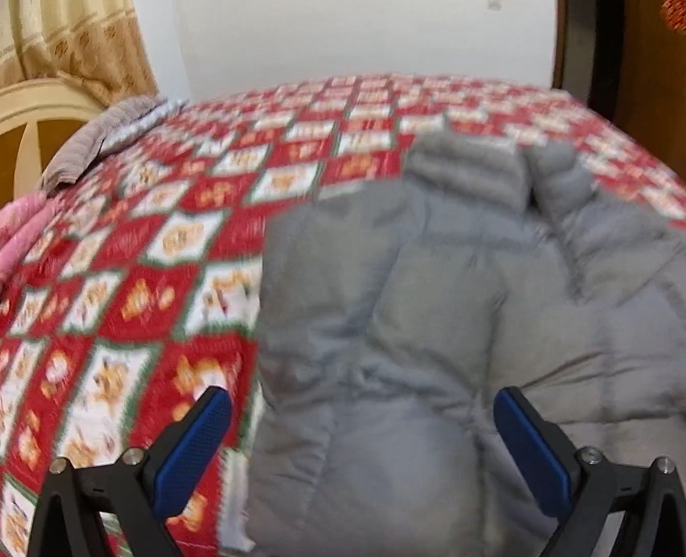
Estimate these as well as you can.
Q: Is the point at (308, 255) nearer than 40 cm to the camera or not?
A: yep
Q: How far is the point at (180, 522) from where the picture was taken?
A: 12.3 cm
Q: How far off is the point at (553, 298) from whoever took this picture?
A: 17.3 cm
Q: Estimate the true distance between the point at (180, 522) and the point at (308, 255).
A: 18.2 cm
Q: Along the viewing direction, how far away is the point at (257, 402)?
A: 17.8 cm
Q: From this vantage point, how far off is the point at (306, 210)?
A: 23.4 cm
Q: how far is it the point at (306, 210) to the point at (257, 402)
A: 14.2 cm
